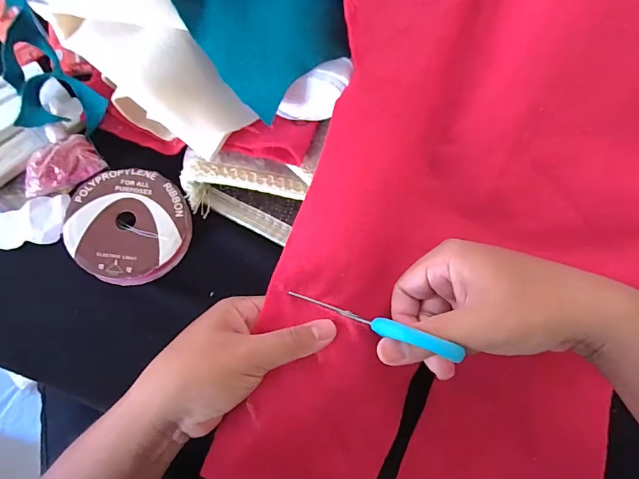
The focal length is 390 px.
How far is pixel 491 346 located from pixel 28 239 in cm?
36.0

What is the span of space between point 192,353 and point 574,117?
0.343 meters

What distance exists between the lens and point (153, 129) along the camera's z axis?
358 mm

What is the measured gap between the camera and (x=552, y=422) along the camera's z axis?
313 mm

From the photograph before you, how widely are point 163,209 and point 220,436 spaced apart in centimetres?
18.3

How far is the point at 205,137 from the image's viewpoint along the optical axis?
12.23 inches

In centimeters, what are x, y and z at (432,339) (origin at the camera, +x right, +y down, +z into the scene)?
(6.5, 5.9, 22.7)

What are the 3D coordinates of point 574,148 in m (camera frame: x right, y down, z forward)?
(0.204, -0.071, 0.339)

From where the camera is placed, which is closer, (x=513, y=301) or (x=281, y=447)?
(x=513, y=301)

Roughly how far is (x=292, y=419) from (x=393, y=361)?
91mm

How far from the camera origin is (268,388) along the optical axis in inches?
10.16

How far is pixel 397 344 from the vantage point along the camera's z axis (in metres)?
0.230

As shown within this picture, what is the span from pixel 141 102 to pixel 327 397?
267 millimetres

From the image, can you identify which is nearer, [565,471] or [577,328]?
[577,328]

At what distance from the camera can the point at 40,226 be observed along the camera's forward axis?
32.5cm

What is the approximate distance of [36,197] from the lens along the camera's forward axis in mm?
333

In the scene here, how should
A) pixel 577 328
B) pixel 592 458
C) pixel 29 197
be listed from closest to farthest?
pixel 577 328 < pixel 592 458 < pixel 29 197

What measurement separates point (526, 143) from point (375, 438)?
0.261 metres

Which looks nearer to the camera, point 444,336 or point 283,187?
point 444,336

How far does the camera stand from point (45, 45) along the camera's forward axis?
36.3 cm

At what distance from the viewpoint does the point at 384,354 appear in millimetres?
229

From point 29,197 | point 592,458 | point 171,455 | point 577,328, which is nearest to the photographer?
point 577,328

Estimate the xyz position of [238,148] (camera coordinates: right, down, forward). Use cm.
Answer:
(-6.7, -7.3, 32.6)
